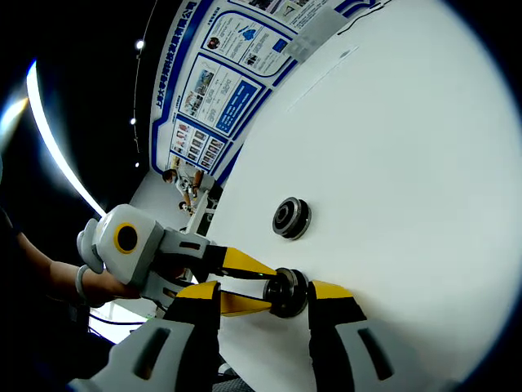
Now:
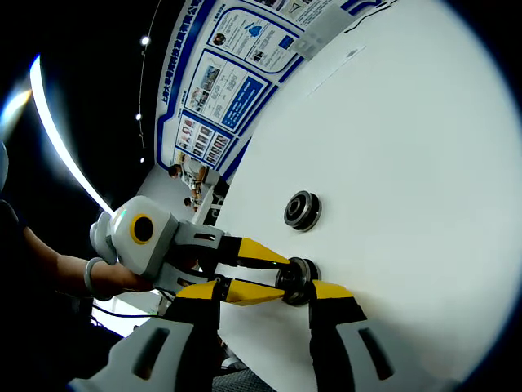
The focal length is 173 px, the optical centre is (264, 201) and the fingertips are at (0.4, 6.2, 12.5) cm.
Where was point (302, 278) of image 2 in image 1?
[290, 289]
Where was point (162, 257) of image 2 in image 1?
[148, 266]
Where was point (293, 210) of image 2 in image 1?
[281, 217]
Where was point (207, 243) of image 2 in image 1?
[192, 252]
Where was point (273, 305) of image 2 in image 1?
[261, 317]
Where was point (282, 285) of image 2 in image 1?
[269, 297]
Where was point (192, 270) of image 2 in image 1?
[178, 280]
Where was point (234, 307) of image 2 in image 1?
[223, 317]
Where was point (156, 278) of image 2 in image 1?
[142, 288]
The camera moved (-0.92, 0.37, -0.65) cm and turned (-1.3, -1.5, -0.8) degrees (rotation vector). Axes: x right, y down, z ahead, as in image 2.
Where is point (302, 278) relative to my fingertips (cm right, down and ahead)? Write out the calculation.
Same point in image 1: (290, 289)
Lens distortion: too large to triangulate
Estimated depth ≈ 12.4 cm
Right of the camera ≈ 3.0 cm
Down from the camera ≈ 6.0 cm
Offset = (right, down, depth) - fingertips = (3.0, 6.0, 12.4) - (0.4, 6.2, 12.5) = (2.6, -0.2, -0.1) cm
Would the fingertips close on that exact spot? maybe
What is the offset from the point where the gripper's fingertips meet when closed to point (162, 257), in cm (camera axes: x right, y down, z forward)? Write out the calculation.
Same point in image 1: (148, 266)
Lens distortion: too large to triangulate
Estimated depth ≈ 14.5 cm
Right of the camera ≈ -10.2 cm
Down from the camera ≈ 5.6 cm
Offset = (right, down, depth) - fingertips = (-10.2, 5.6, 14.5) - (0.4, 6.2, 12.5) = (-10.6, -0.6, 2.0) cm
Would the fingertips close on that exact spot? no
